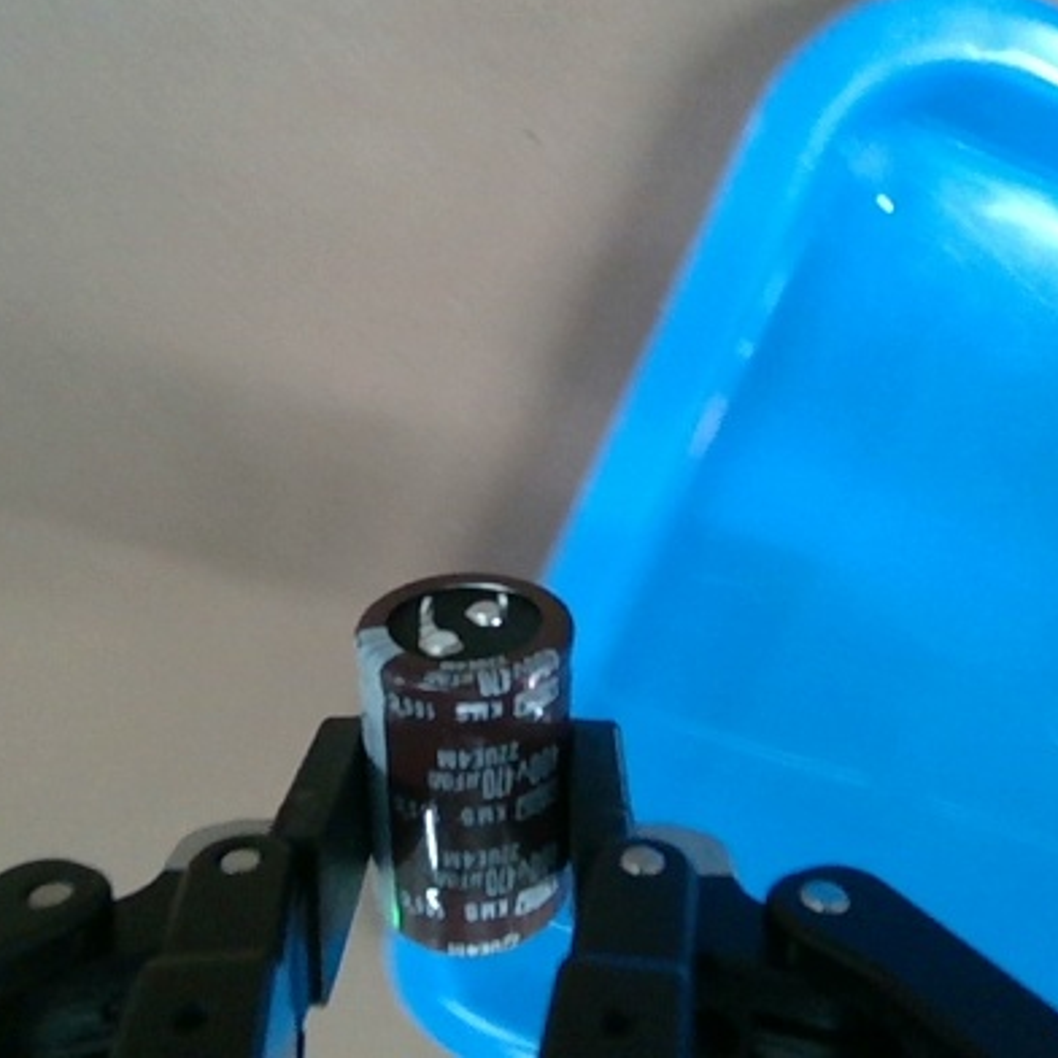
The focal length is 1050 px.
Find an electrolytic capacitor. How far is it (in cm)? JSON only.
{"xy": [462, 719], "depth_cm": 13.7}
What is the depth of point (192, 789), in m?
0.269
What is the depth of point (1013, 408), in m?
0.227
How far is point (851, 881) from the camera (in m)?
0.110
